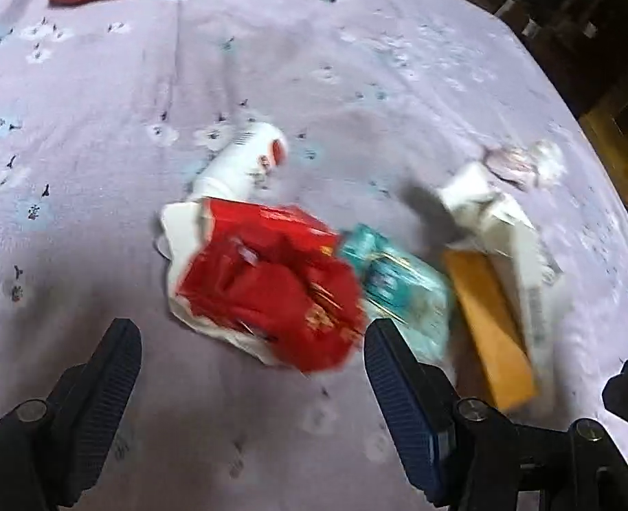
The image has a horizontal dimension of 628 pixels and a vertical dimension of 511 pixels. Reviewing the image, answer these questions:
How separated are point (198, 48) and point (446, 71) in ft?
0.965

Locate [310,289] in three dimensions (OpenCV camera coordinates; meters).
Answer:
(-0.001, 0.015, 0.184)

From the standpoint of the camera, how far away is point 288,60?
33.1cm

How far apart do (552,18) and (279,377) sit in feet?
12.104

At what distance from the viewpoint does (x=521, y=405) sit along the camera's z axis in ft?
0.824

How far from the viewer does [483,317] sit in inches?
8.70

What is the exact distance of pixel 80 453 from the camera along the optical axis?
67 millimetres

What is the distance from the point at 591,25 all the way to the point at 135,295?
3767 mm

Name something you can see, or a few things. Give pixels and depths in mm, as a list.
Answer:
- orange card (490, 329): 218 mm
- teal packet (407, 280): 238 mm
- long white carton (525, 254): 203 mm
- crumpled white wrapper (525, 159): 353 mm
- crumpled red wrapper (277, 285): 177 mm
- small white-and-red bottle (251, 164): 224 mm

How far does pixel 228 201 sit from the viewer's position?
19.3cm

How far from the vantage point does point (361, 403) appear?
0.212 m

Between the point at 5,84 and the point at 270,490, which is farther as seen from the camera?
the point at 5,84

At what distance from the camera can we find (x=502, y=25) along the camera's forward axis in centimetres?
67.9

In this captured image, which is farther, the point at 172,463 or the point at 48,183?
the point at 48,183

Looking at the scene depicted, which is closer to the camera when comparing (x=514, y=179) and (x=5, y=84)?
(x=5, y=84)

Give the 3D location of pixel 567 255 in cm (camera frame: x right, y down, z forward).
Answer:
(24.8, 0.6, 35.8)

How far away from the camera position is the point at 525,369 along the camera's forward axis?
209 mm

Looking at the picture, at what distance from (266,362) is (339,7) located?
1.333 feet
